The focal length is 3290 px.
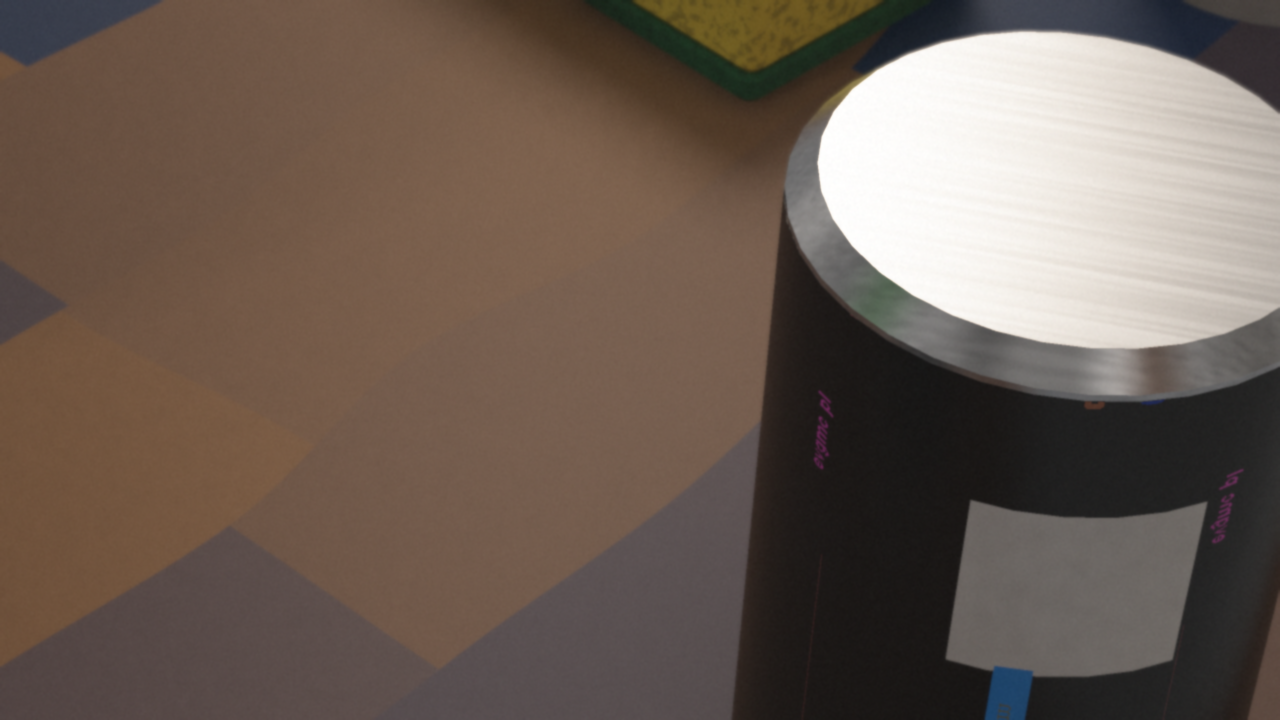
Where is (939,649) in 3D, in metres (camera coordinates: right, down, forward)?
(0.039, 0.038, 0.427)

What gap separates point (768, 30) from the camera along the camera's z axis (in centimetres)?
60.6

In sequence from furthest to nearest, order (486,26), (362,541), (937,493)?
(486,26), (362,541), (937,493)

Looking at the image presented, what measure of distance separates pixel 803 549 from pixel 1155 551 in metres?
0.049

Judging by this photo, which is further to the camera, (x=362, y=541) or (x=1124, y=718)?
(x=362, y=541)

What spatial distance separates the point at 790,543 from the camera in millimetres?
439

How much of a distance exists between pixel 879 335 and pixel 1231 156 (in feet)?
0.189

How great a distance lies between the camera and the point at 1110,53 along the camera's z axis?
1.451ft

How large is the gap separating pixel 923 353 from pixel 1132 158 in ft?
0.151

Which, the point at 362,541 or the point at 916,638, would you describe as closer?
the point at 916,638

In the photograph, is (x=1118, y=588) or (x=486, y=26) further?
(x=486, y=26)

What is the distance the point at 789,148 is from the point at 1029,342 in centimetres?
21.4

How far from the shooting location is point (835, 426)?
418mm

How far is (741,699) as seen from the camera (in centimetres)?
47.5

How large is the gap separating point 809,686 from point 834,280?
0.068 m

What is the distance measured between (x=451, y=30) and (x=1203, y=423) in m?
0.261

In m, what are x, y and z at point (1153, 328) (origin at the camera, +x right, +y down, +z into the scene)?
(0.062, -0.004, 0.399)

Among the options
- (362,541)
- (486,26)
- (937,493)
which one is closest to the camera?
(937,493)

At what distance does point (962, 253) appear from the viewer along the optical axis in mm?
408

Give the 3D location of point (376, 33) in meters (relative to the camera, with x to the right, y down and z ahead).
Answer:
(-0.050, -0.062, 0.627)

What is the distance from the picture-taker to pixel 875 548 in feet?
1.389

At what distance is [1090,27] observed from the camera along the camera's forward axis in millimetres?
641

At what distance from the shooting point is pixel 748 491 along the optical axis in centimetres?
53.5
